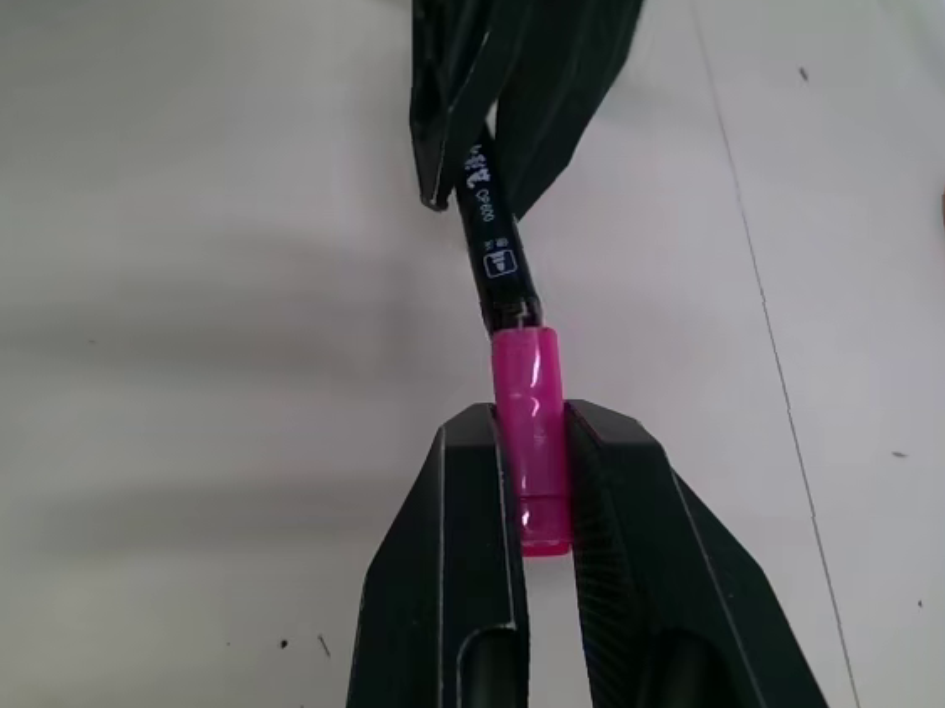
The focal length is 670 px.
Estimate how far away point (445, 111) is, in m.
0.11
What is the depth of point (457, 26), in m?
0.11
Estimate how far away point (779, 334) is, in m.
0.27
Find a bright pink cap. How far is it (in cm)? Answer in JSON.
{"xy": [527, 381], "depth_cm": 9.8}
